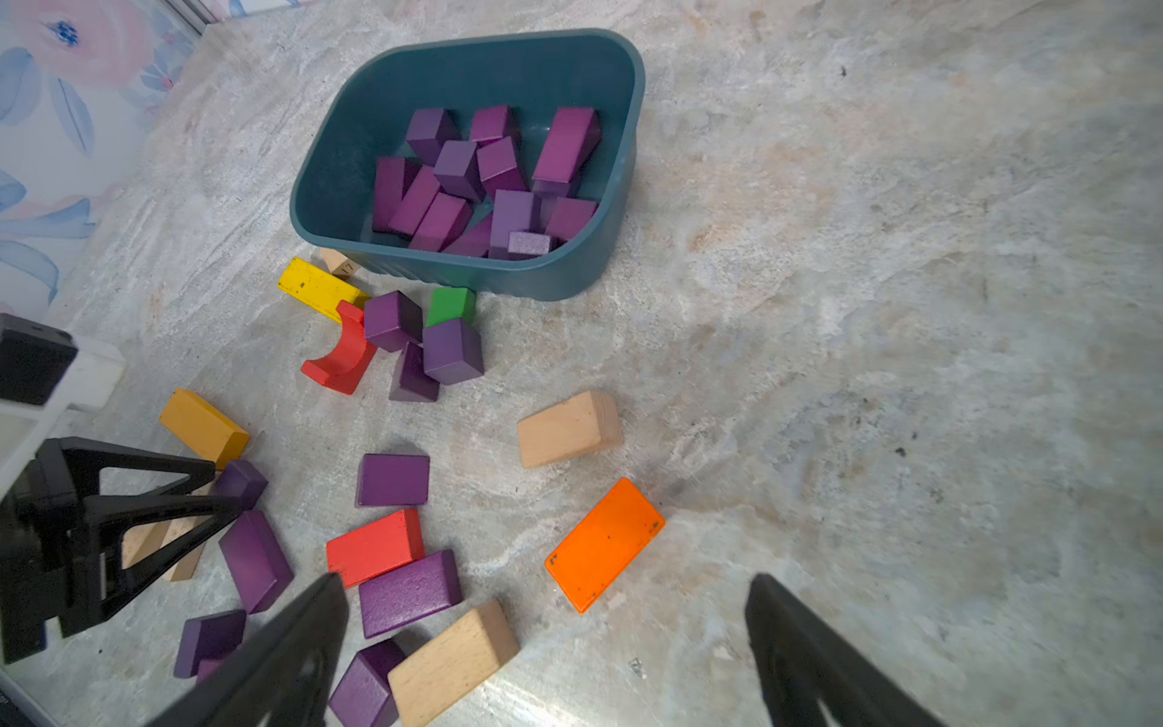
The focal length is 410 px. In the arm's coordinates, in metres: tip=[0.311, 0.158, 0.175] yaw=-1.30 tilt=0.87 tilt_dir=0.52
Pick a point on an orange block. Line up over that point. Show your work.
Orange block: at (624, 521)
Going straight down, the gripper lands at: (628, 561)
Error right in the picture ≈ -0.001 m
Error up in the picture ≈ 0.019 m
Picture right, in the arm's axes = (cos(yaw), sin(yaw)) = (cos(-1.30), sin(-1.30)) = (0.267, -0.964)
Picture up, in the arm's axes = (-sin(yaw), cos(yaw)) = (0.964, 0.267)
Move = error right × picture right + error up × picture up = -0.001 × (0.267, -0.964) + 0.019 × (0.964, 0.267) = (0.018, 0.006) m
Target = tip + move = (0.311, 0.158) + (0.018, 0.006) = (0.329, 0.164) m
Length of the move = √(0.018² + 0.006²) = 0.019 m
Already lined up (within 0.02 m)? 0.019 < 0.02, so yes
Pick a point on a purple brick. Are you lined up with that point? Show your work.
Purple brick: at (418, 589)
Going straight down, the gripper lands at: (628, 561)
Error right in the picture ≈ -0.132 m
Error up in the picture ≈ -0.018 m
Picture right, in the arm's axes = (cos(yaw), sin(yaw)) = (cos(-1.30), sin(-1.30)) = (0.267, -0.964)
Picture up, in the arm's axes = (-sin(yaw), cos(yaw)) = (0.964, 0.267)
Move = error right × picture right + error up × picture up = -0.132 × (0.267, -0.964) + (-0.018) × (0.964, 0.267) = (-0.053, 0.122) m
Target = tip + move = (0.311, 0.158) + (-0.053, 0.122) = (0.258, 0.280) m
Length of the move = √((-0.053)² + 0.122²) = 0.133 m
Lined up (within 0.02 m)? 0.133 ≥ 0.02, so no
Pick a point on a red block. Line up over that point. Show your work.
Red block: at (341, 367)
Going straight down, the gripper lands at: (628, 561)
Error right in the picture ≈ -0.215 m
Error up in the picture ≈ 0.123 m
Picture right, in the arm's axes = (cos(yaw), sin(yaw)) = (cos(-1.30), sin(-1.30)) = (0.267, -0.964)
Picture up, in the arm's axes = (-sin(yaw), cos(yaw)) = (0.964, 0.267)
Move = error right × picture right + error up × picture up = -0.215 × (0.267, -0.964) + 0.123 × (0.964, 0.267) = (0.061, 0.240) m
Target = tip + move = (0.311, 0.158) + (0.061, 0.240) = (0.372, 0.398) m
Length of the move = √(0.061² + 0.240²) = 0.248 m
Already lined up (within 0.02 m)? 0.248 ≥ 0.02, so no
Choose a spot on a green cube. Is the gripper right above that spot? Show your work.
Green cube: at (454, 301)
Going straight down, the gripper lands at: (628, 561)
Error right in the picture ≈ -0.120 m
Error up in the picture ≈ 0.162 m
Picture right, in the arm's axes = (cos(yaw), sin(yaw)) = (cos(-1.30), sin(-1.30)) = (0.267, -0.964)
Picture up, in the arm's axes = (-sin(yaw), cos(yaw)) = (0.964, 0.267)
Move = error right × picture right + error up × picture up = -0.120 × (0.267, -0.964) + 0.162 × (0.964, 0.267) = (0.124, 0.159) m
Target = tip + move = (0.311, 0.158) + (0.124, 0.159) = (0.435, 0.317) m
Length of the move = √(0.124² + 0.159²) = 0.202 m
Lined up (within 0.02 m)? 0.202 ≥ 0.02, so no
